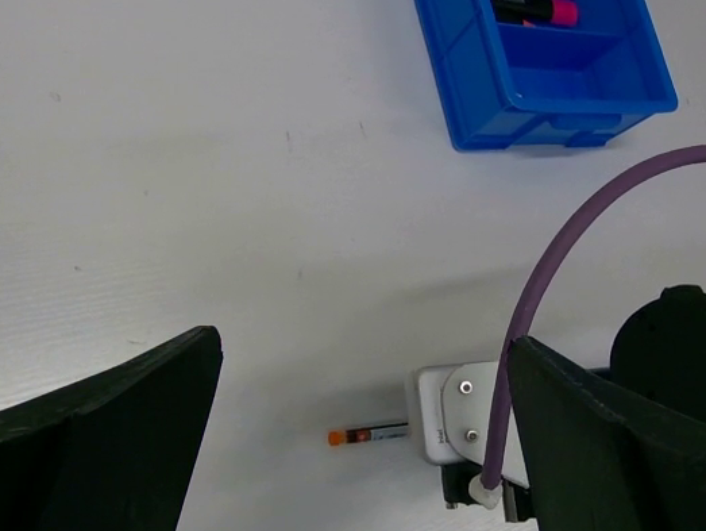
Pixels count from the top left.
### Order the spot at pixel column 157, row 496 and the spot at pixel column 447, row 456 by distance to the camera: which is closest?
spot at pixel column 157, row 496

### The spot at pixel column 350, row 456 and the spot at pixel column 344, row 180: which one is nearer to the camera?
spot at pixel column 350, row 456

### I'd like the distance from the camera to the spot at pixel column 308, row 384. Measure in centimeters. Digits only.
36.2

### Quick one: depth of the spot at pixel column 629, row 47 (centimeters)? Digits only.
49.1

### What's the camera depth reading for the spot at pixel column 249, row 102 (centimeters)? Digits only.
40.2

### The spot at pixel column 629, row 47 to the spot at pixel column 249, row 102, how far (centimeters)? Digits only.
36.1

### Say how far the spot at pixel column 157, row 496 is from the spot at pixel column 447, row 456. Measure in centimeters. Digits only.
13.3

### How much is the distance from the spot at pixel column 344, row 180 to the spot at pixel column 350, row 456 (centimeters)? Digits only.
20.3

